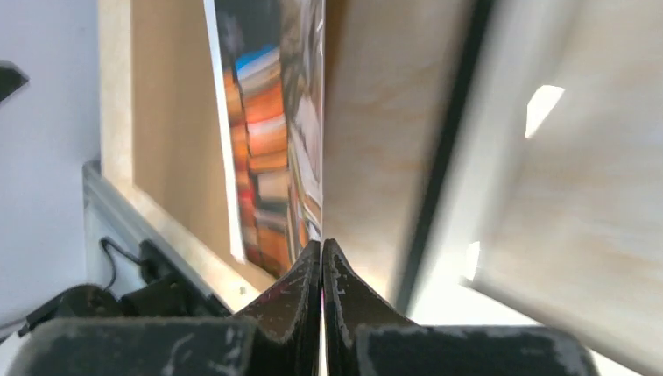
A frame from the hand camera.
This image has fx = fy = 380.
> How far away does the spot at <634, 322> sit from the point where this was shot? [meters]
It's 0.186 meters away.
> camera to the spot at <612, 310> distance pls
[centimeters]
19.1 centimeters.
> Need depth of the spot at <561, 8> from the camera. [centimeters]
Maybe 17.9 centimeters.
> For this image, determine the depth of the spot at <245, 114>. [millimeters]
Close to 326 millimeters.
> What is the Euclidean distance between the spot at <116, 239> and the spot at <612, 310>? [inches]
Looks like 23.8 inches.
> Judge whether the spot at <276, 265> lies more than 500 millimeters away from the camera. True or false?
false
